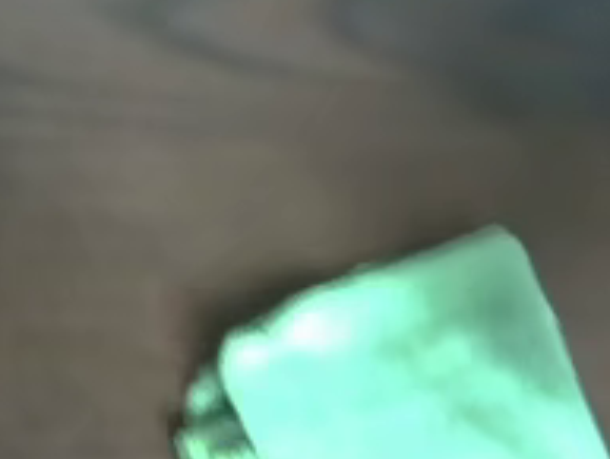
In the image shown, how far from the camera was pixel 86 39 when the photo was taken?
40.1 centimetres

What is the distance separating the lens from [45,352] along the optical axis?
338 mm

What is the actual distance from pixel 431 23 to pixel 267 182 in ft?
0.434

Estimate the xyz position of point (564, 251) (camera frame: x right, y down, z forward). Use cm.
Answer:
(11.0, 1.0, 46.0)

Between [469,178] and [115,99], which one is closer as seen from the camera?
[115,99]

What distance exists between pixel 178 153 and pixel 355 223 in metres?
0.077

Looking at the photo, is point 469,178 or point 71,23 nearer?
point 71,23

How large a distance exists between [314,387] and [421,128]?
0.519ft

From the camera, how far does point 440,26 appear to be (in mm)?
490

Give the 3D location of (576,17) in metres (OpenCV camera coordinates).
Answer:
(0.133, -0.105, 0.533)

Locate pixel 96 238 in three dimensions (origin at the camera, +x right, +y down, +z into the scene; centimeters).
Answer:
(-7.6, 0.3, 36.5)

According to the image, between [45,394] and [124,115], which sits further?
[124,115]

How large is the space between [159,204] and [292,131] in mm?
71

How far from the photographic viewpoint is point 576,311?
448 millimetres

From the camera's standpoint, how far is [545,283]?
1.470 feet

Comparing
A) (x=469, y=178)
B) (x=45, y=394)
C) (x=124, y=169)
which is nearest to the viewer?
(x=45, y=394)

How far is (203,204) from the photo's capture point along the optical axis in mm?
391

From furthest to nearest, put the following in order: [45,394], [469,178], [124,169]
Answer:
[469,178] → [124,169] → [45,394]

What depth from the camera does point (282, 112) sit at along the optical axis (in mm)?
427

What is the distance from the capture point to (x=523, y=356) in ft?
1.243

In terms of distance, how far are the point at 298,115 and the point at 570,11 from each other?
0.181 m

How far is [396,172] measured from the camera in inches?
17.31
